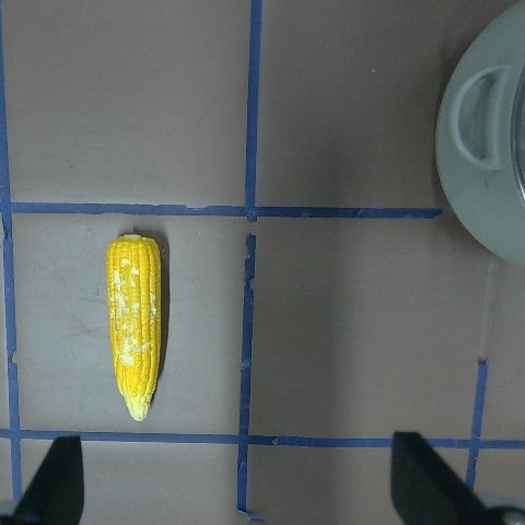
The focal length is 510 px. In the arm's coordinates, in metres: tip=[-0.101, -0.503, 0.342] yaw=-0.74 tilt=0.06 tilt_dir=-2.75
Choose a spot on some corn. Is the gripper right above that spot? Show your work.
Corn: pixel (137, 324)
Where the gripper would land: (214, 266)
Error right in the image: about -0.074 m
Error up in the image: about -0.048 m
Image right, in the arm's axes = (cos(yaw), sin(yaw)) = (cos(-0.74), sin(-0.74)) = (0.738, -0.674)
Image up, in the arm's axes = (-sin(yaw), cos(yaw)) = (0.674, 0.738)
Move = error right * image right + error up * image up = -0.074 * (0.738, -0.674) + (-0.048) * (0.674, 0.738) = (-0.087, 0.014) m
Target = tip + move = (-0.101, -0.503) + (-0.087, 0.014) = (-0.188, -0.489) m
Length of the move = sqrt((-0.087)^2 + 0.014^2) = 0.088 m
Lined up (within 0.02 m)? 0.088 >= 0.02, so no
